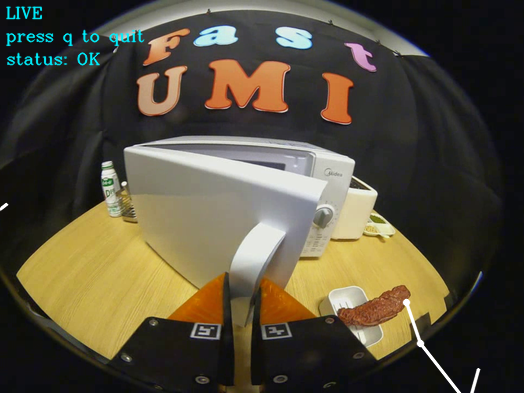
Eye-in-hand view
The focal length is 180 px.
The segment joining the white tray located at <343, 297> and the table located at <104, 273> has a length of 47.7 cm.
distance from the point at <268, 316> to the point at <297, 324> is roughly 2.1 cm
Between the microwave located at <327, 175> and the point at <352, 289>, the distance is 22.9 cm.
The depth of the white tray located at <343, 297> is 24.8 cm.
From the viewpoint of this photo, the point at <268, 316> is 7.9 cm away.
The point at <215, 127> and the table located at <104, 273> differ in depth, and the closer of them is the table located at <104, 273>.
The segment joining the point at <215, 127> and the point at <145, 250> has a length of 60.9 cm.
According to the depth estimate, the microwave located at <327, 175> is 26.9 cm from the camera.
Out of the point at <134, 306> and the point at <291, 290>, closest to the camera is the point at <134, 306>.
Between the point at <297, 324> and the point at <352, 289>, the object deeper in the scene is the point at <352, 289>.
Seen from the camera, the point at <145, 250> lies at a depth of 31.5 cm.
